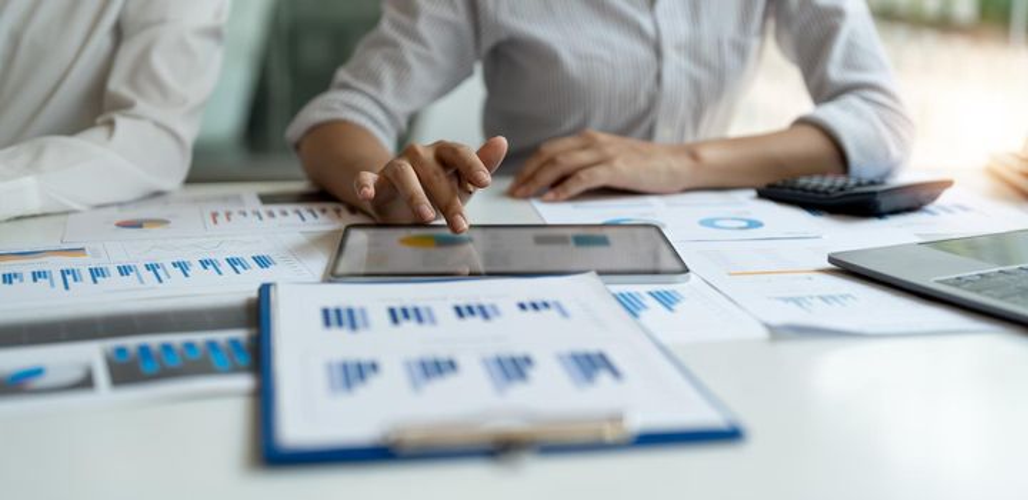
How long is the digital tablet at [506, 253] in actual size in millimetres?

226 millimetres.

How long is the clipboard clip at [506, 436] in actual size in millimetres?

111 millimetres.

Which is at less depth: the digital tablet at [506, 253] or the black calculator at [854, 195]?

The digital tablet.

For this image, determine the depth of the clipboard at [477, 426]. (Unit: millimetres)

726 millimetres.

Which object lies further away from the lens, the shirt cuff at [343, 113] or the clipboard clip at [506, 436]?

The shirt cuff.

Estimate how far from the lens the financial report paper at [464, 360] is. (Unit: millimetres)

806 millimetres.

